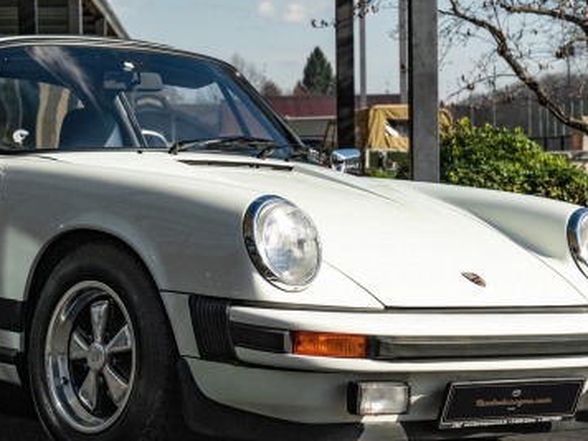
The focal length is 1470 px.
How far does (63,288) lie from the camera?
192 inches

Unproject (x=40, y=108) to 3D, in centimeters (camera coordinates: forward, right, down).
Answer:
(567, -99, -44)

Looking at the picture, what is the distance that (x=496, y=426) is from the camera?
4643 mm

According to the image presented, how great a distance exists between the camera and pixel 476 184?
11.1 meters

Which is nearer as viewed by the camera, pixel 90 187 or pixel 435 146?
pixel 90 187

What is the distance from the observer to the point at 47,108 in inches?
224

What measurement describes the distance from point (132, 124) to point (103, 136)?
16cm

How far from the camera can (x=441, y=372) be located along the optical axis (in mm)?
4445

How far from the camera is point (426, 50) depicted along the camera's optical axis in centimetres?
911

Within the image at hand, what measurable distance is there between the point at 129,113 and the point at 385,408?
73.4 inches

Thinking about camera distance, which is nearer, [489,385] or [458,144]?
[489,385]

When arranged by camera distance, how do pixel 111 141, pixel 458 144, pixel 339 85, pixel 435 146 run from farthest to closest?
pixel 339 85 → pixel 458 144 → pixel 435 146 → pixel 111 141

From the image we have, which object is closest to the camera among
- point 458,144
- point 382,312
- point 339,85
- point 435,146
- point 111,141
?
point 382,312

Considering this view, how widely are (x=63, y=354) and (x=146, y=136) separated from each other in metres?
1.05

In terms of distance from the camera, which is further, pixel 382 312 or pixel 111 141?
pixel 111 141

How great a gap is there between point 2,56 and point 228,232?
176 centimetres

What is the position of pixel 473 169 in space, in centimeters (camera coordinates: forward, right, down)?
(1130, 136, -39)

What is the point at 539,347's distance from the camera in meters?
4.67

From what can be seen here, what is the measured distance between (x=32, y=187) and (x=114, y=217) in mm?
512

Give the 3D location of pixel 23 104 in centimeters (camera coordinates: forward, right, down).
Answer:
(565, -105, -45)

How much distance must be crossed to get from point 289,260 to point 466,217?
3.47ft

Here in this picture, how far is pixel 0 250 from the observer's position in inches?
204

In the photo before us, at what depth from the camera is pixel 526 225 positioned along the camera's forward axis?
5304mm
